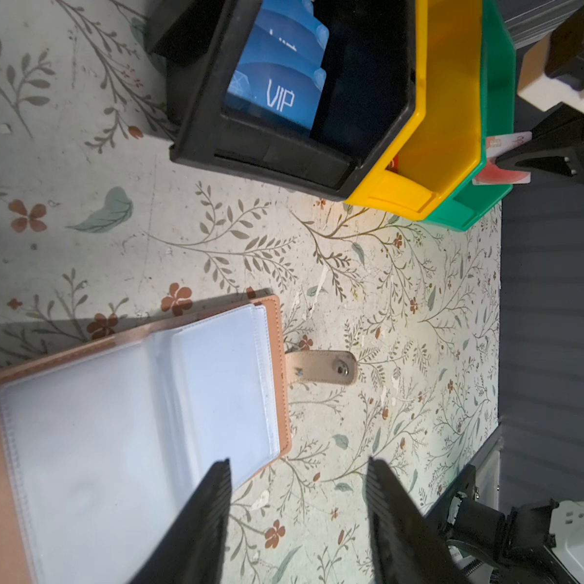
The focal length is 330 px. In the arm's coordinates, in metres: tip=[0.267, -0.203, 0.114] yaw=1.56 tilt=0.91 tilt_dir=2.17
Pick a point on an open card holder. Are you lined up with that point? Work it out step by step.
Open card holder: at (113, 430)
Going straight down, the gripper lands at: (157, 404)
Error right in the image: about -0.019 m
Error up in the image: about -0.008 m
Image right, in the arm's axes = (cos(yaw), sin(yaw)) = (cos(1.56), sin(1.56)) = (0.011, 1.000)
Image up, in the arm's axes = (-sin(yaw), cos(yaw)) = (-1.000, 0.011)
Move = error right * image right + error up * image up = -0.019 * (0.011, 1.000) + (-0.008) * (-1.000, 0.011) = (0.008, -0.019) m
New position = tip + move = (0.267, -0.203) + (0.008, -0.019) = (0.275, -0.222) m
Length of the move = sqrt(0.008^2 + (-0.019)^2) = 0.021 m
Lined up (within 0.02 m)? 0.021 >= 0.02, so no
